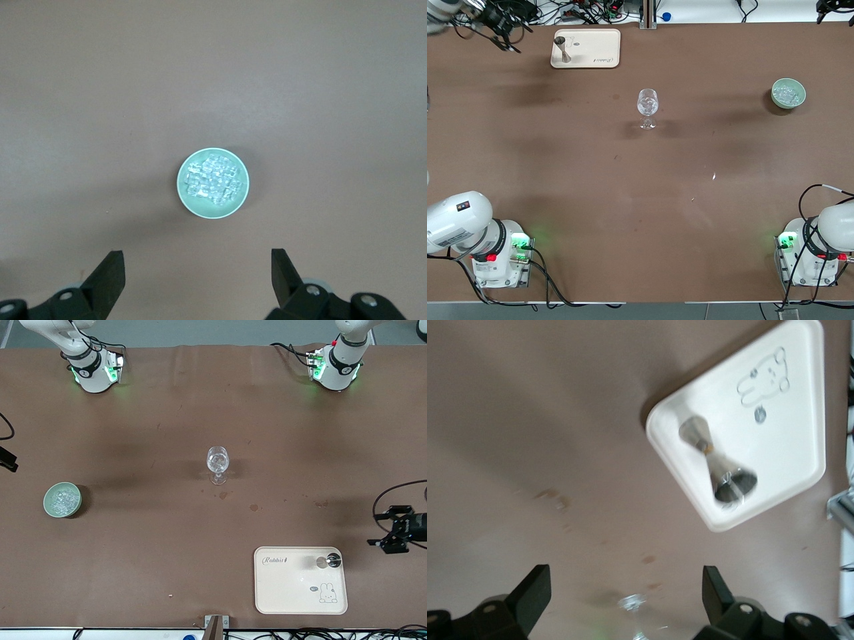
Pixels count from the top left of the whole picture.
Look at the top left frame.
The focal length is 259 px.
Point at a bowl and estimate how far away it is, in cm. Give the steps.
Location: (213, 210)
Opposite edges: (176, 183), (250, 183)
Span in the image = 250 - 176 = 74 px
Real span ≈ 13.7 cm
Depth = focal length · real span / span in the image = 259 · 13.7 / 74 = 47.9 cm
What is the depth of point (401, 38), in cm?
52.2
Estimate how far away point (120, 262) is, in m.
0.14
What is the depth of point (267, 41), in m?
0.52
